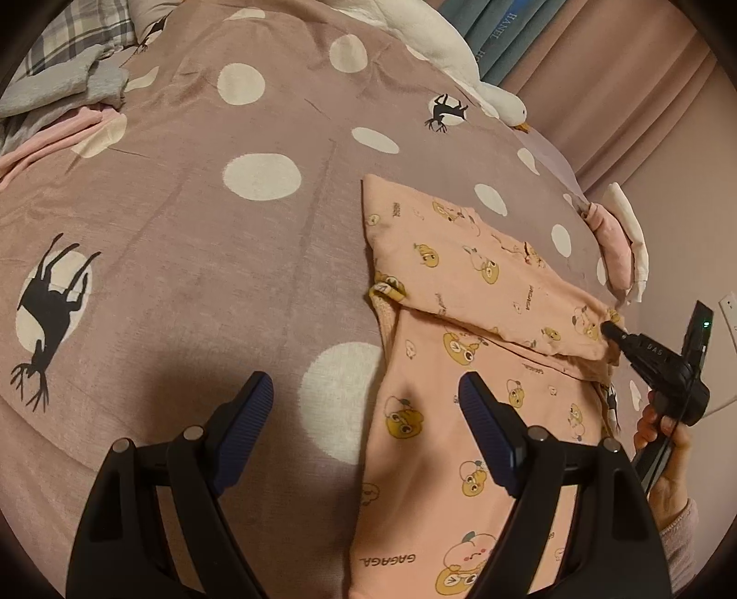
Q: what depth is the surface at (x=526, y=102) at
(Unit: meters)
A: 0.849 m
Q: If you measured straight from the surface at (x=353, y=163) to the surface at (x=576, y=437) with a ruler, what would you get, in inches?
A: 14.9 in
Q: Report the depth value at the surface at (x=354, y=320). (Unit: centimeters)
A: 18.3 cm
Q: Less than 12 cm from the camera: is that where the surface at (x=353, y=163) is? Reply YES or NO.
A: NO
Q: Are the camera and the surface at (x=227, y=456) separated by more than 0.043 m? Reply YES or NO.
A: YES
